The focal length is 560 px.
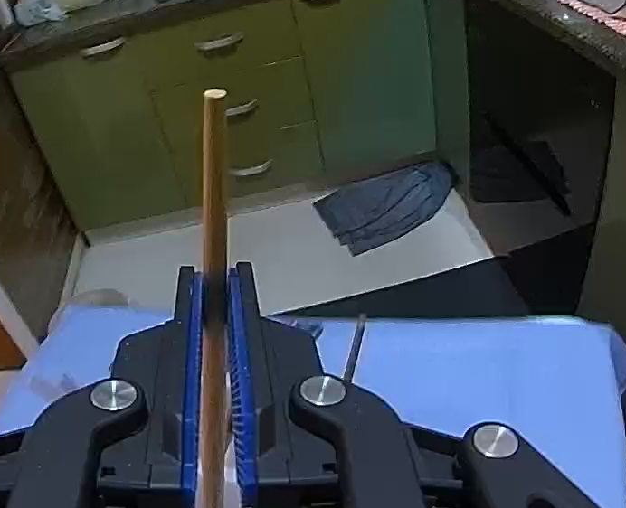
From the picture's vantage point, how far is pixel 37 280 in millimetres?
1482

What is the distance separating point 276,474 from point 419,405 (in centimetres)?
44.1

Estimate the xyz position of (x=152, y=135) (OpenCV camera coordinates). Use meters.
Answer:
(-0.495, -0.365, 1.646)

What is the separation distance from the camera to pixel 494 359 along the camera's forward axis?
508 millimetres

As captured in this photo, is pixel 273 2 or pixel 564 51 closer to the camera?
pixel 564 51

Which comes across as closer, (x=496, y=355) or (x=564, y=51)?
(x=496, y=355)

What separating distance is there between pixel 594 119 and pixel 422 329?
0.590 meters

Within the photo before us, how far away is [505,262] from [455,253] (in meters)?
0.177

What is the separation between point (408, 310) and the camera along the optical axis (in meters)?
1.500

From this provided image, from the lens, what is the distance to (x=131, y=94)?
1.540m

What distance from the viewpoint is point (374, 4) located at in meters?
1.500

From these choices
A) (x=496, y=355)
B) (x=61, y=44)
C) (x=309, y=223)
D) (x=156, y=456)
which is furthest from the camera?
(x=309, y=223)

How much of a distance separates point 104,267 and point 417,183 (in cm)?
111.2

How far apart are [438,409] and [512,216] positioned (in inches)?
40.77

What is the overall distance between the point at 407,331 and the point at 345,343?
63 mm

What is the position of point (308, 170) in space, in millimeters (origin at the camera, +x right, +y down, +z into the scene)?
(-16, -278, 1849)

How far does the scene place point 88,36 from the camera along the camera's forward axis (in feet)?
4.597

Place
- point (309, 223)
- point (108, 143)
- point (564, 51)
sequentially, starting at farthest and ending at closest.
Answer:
point (309, 223)
point (108, 143)
point (564, 51)

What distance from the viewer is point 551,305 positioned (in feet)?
4.176

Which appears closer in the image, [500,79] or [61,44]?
[500,79]

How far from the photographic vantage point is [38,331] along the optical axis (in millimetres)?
1425

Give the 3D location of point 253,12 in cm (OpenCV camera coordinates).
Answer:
(-15.3, -67.2, 144.8)

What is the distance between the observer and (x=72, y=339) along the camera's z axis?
1.993 ft
